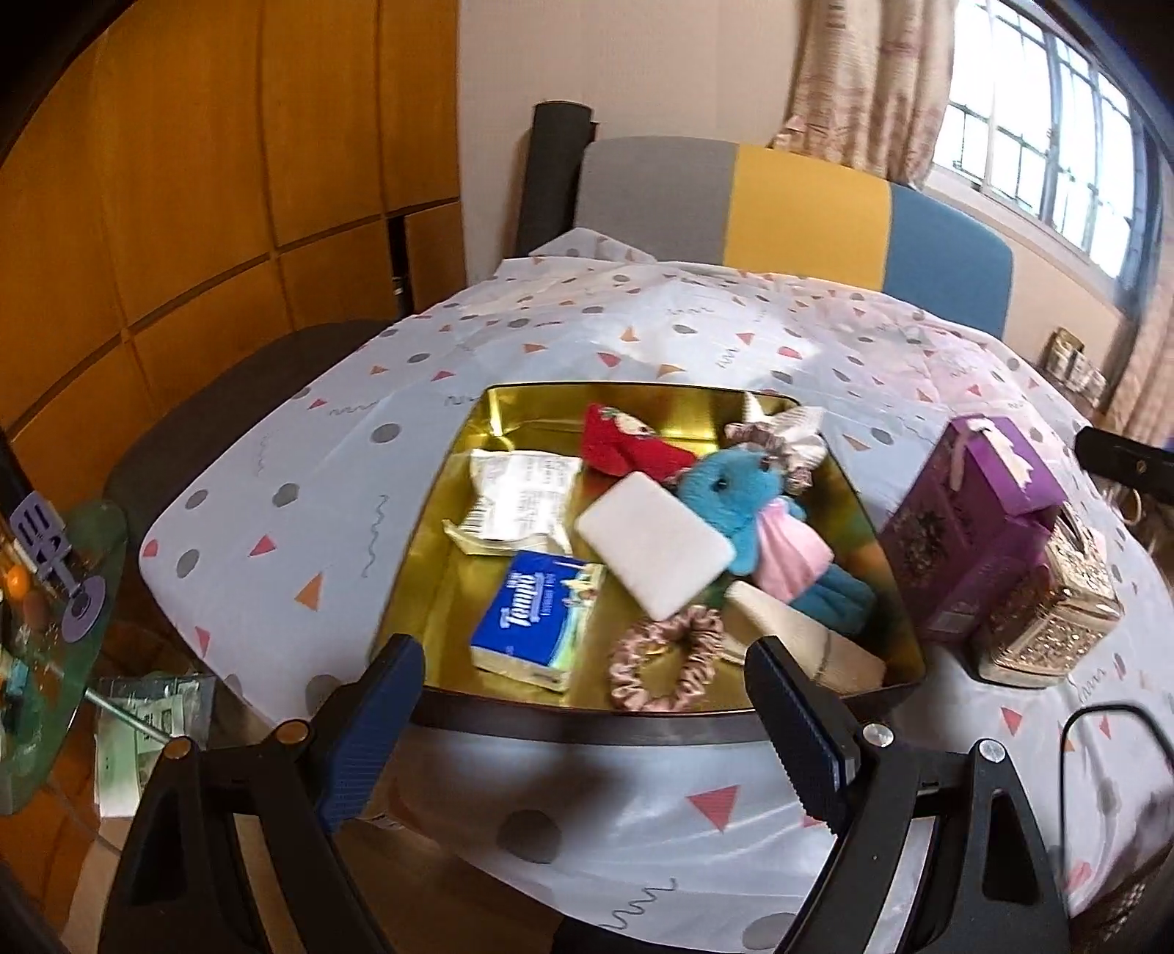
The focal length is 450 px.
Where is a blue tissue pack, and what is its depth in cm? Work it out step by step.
Pixel: (527, 637)
Endpoints: (493, 601), (585, 631)
Size in the image = sqrt((585 - 493)^2 + (631 - 601)^2) = 97 px
Real size: about 5.2 cm
Depth = focal length * real size / size in the image = 450 * 5.2 / 97 = 24.1 cm
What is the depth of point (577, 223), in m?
0.96
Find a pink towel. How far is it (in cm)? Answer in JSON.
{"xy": [792, 555], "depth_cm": 24.2}
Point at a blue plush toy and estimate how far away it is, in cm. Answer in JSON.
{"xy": [727, 485], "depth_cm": 25.7}
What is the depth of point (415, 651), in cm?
10.3
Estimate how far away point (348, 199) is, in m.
0.80
